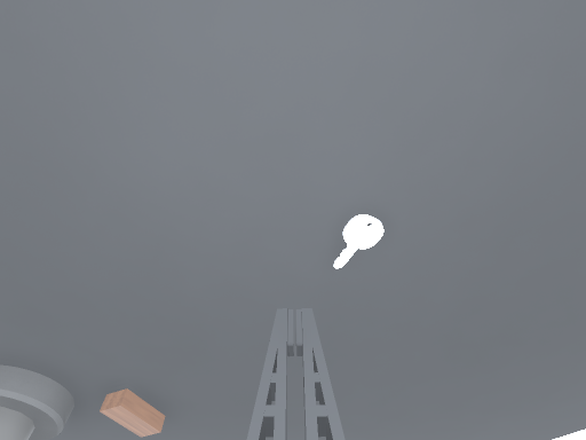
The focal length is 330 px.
In the gripper's forward direction, the gap from the tips to the key measures 2.5in.
Seen from the wrist camera, the key is offset from the fingertips by 1.5in to the right.
In the left-right direction, the block is displaced from the claw by 5.2in to the left.
The spot at [164, 25] sits 5.1in from the camera.
